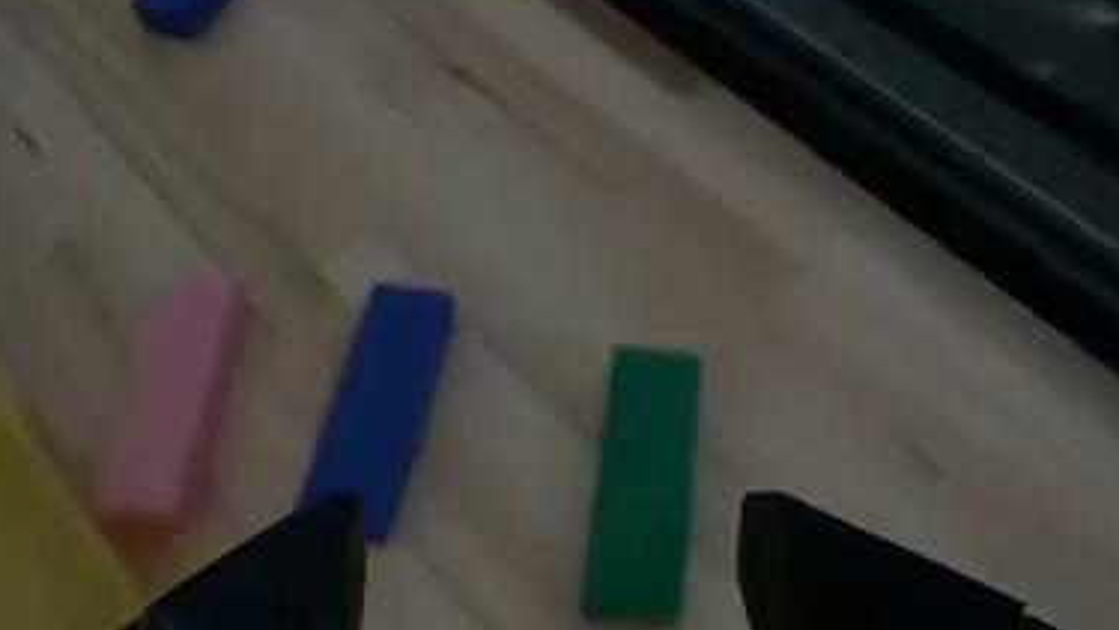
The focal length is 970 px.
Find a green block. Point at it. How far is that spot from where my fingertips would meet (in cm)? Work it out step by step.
Where the fingertips would meet: at (562, 523), depth ≈ 10.9 cm
Green block: at (640, 476), depth ≈ 25.8 cm
Ahead = object depth − fingertip depth = 25.8 − 10.9 = 14.9 cm
Right of the fingertips ≈ 3.5 cm
Down from the fingertips ≈ 1.3 cm
Distance = √(ahead² + right² + down²) = √(14.9² + 3.5² + 1.3²) = 15.4 cm
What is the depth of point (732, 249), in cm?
30.9
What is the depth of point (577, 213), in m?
0.319
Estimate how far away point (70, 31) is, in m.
0.375
